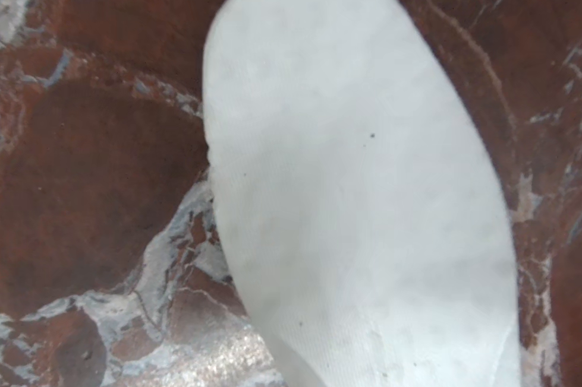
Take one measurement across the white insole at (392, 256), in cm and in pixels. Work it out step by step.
Actual span ~ 8.1 cm
Opposite edges: (238, 291), (511, 231)
Apparent span = sqrt((511 - 238)**2 + (291 - 231)**2) = 280 px
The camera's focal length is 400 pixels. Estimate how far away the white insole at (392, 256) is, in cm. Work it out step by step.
Distance = focal length * actual span / apparent span = 400 * 8.1 / 280 = 11.6 cm
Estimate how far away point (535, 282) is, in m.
0.125
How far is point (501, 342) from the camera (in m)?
0.119
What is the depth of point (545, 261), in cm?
12.4
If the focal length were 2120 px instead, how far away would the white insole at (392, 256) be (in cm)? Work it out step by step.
Distance = focal length * actual span / apparent span = 2120 * 8.1 / 280 = 61.3 cm
